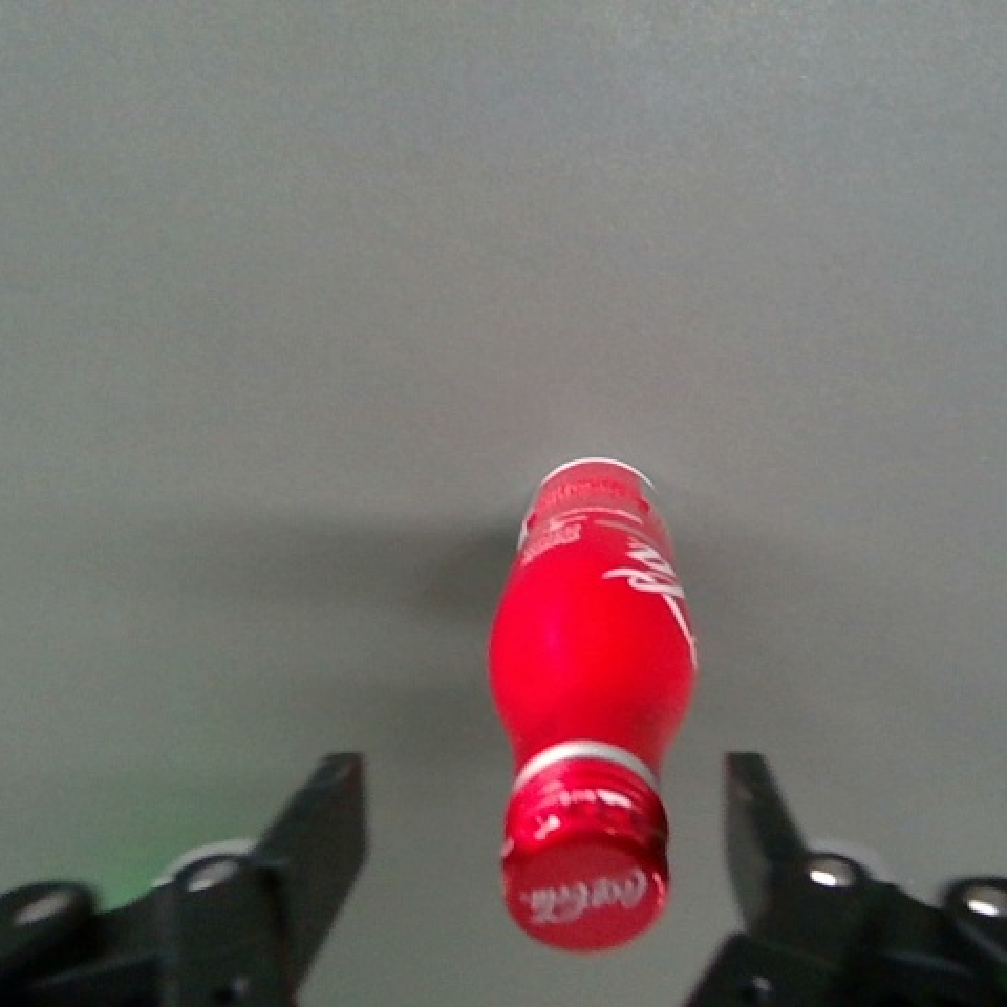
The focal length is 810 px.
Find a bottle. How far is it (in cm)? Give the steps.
Pixel: (590, 630)
Endpoints: (496, 704), (687, 704)
Size in pixels = 687 - 496 = 191 px
Actual size ≈ 3.9 cm
Depth = focal length * actual size / size in pixels = 810 * 3.9 / 191 = 16.5 cm
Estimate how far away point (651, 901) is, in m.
0.13
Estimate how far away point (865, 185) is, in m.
0.27
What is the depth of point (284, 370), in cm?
29.0
